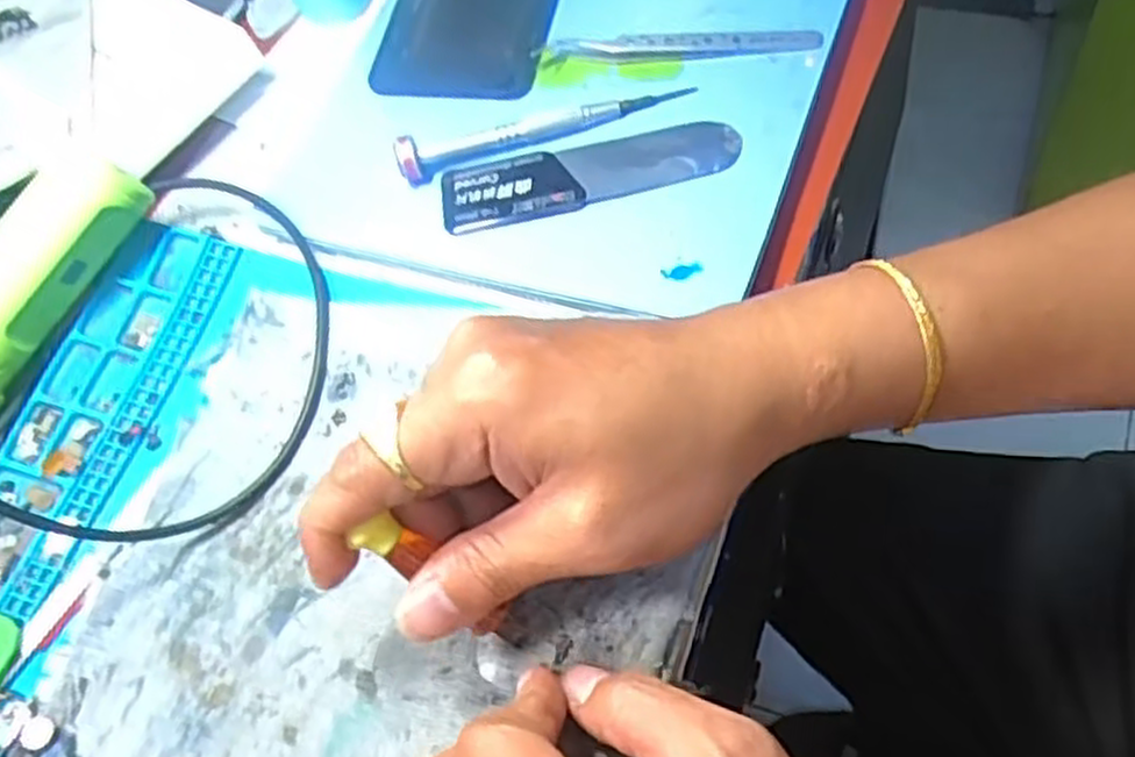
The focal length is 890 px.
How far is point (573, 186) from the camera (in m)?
0.352
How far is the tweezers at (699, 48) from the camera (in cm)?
37.4
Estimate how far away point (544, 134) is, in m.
0.358
